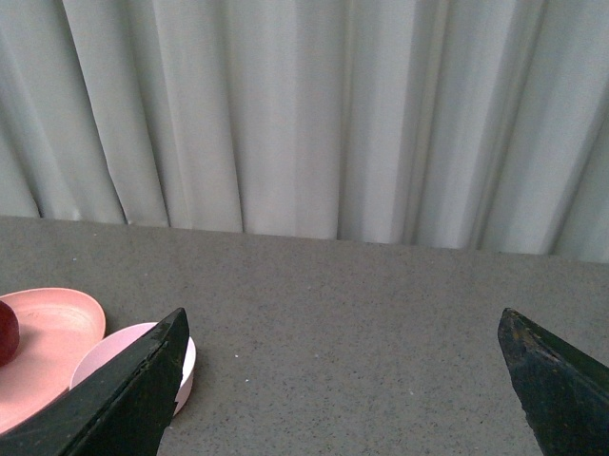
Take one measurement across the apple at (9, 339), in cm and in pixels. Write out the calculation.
Real span: about 6.5 cm
Edge pixels: (9, 306), (9, 361)
Span in pixels = 361 - 306 = 55 px
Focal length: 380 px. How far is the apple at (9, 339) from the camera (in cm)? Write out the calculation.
Depth = focal length * real span / span in pixels = 380 * 6.5 / 55 = 44.9 cm
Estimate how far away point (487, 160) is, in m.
0.60
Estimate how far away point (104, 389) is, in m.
0.07
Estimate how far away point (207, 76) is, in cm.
54.8
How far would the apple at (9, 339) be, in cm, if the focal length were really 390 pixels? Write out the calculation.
Depth = focal length * real span / span in pixels = 390 * 6.5 / 55 = 46.1 cm
